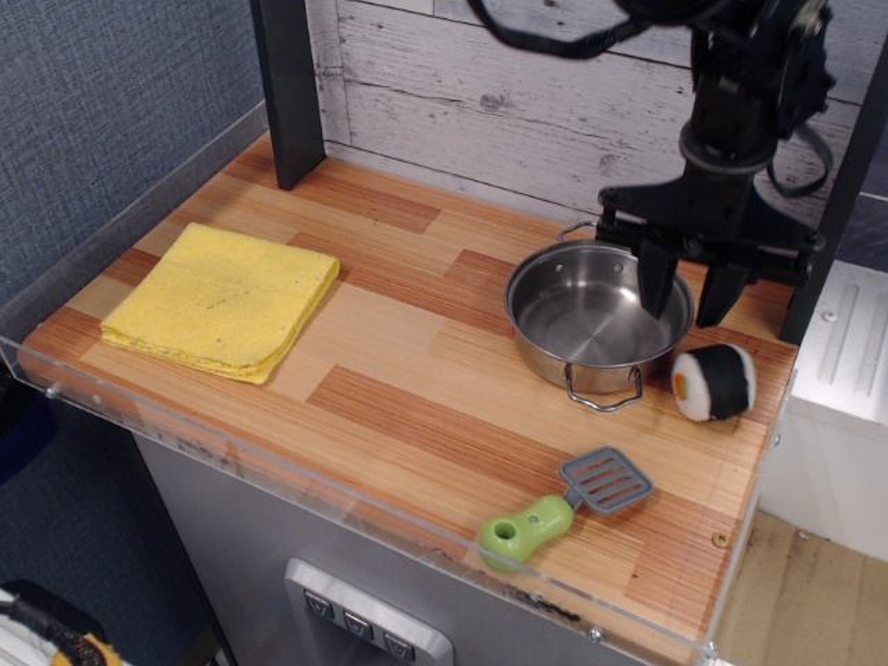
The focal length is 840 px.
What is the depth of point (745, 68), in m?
0.337
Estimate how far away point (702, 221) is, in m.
0.387
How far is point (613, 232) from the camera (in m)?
0.422
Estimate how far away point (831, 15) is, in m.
0.306
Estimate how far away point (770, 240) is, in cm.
38.6
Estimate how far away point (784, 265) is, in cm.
40.0
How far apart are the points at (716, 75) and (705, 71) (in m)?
0.005
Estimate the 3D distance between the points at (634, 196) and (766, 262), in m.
0.070
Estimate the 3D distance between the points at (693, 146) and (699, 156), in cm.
0.7
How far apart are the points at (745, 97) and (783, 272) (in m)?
0.104
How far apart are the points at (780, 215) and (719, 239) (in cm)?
3.3
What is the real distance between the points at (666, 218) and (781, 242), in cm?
5.2
